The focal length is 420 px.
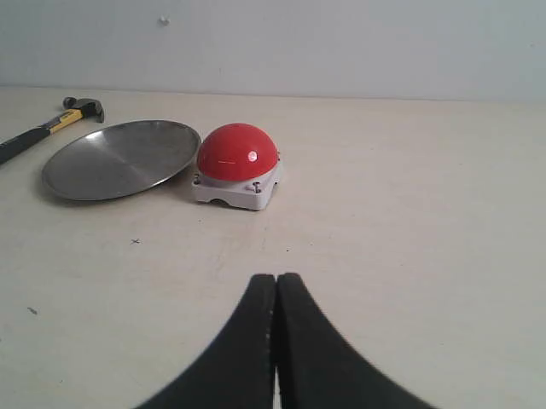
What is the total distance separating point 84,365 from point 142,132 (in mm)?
386

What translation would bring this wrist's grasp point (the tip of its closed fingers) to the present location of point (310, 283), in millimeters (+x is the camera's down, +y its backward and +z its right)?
(48, -240, 32)

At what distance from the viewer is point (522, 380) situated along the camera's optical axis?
276 mm

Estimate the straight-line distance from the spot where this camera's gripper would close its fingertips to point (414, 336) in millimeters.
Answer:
228

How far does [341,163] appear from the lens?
1.713ft

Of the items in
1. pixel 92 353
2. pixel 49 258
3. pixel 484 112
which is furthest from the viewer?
pixel 484 112

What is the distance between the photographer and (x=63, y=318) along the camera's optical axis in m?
0.353

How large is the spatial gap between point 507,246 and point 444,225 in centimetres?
5.5

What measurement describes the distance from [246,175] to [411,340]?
21.9 cm

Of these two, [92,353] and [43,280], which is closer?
[92,353]

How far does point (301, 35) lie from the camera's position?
65.6cm

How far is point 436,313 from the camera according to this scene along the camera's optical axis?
0.326 meters

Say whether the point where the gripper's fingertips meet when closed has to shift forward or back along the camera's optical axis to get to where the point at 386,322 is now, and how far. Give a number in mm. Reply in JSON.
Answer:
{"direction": "forward", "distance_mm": 202}

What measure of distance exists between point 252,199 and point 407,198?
0.165 m

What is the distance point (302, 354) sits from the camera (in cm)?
7.7

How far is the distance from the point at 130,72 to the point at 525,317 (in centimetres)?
72.8

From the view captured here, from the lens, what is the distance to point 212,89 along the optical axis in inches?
29.91

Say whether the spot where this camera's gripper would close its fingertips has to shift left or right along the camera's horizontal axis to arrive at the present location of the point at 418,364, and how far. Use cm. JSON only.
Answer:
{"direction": "right", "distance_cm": 9.9}

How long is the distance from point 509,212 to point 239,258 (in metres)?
0.269

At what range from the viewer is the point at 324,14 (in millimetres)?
628

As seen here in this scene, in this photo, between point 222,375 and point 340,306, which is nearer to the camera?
point 222,375

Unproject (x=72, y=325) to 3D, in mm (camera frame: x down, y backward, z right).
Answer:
(112, -346, -163)

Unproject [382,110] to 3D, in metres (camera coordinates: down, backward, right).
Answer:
(-0.119, -0.642, 0.169)

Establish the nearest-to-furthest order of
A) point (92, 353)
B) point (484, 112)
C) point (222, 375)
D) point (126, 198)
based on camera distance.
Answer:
point (222, 375) → point (92, 353) → point (126, 198) → point (484, 112)

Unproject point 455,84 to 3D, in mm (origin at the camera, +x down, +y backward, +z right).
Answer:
(-155, -634, 274)

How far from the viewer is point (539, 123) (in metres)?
0.567

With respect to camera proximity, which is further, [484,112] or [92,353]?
[484,112]
